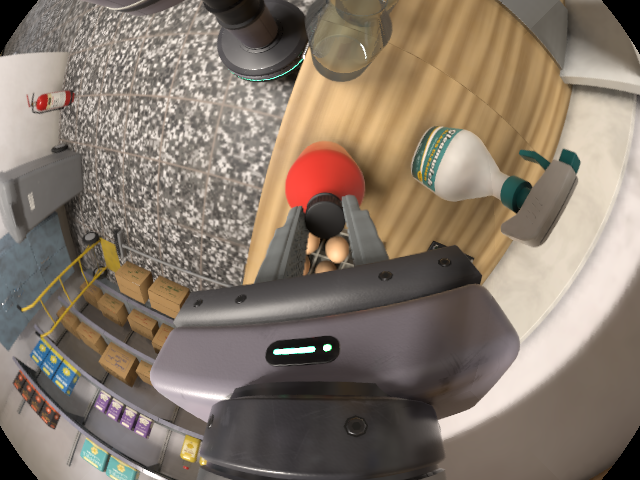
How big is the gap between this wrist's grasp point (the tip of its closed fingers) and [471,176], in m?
0.170

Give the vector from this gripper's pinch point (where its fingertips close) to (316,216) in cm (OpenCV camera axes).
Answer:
(-0.7, 0.3, -1.3)

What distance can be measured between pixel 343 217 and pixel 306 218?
2.9 cm

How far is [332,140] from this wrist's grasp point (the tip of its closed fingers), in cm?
20.6

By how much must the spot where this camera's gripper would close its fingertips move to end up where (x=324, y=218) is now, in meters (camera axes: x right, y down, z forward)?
(-0.001, 0.005, -0.012)

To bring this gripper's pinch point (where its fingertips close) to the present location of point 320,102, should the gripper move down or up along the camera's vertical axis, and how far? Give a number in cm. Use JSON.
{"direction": "up", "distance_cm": 19.4}

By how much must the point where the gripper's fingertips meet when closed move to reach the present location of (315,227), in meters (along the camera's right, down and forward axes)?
(-0.008, 0.012, -0.008)

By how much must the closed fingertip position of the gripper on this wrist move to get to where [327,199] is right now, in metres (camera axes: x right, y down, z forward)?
(0.002, -0.010, -0.015)

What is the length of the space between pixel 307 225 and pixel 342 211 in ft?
0.098

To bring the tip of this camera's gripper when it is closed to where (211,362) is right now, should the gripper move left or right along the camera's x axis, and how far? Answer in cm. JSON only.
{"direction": "left", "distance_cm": 3.4}

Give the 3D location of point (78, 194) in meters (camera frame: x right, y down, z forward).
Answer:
(-2.350, -0.443, 1.211)

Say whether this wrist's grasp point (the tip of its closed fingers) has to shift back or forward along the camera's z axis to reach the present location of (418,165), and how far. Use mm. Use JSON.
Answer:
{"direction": "forward", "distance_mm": 130}

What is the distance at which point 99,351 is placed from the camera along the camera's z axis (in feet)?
3.971

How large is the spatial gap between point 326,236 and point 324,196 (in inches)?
1.27

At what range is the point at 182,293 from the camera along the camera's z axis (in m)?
1.604

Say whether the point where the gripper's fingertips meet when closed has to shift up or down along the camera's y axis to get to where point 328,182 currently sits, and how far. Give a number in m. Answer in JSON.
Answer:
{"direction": "up", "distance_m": 0.032}

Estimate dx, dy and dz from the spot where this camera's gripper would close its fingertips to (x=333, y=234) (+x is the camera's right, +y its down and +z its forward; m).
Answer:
(0.007, 0.017, -0.005)

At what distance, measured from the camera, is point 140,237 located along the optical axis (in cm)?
143.5

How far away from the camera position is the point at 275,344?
5.3 cm

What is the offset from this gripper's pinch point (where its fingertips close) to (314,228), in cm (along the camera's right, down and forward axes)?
(-0.9, 1.3, -0.8)
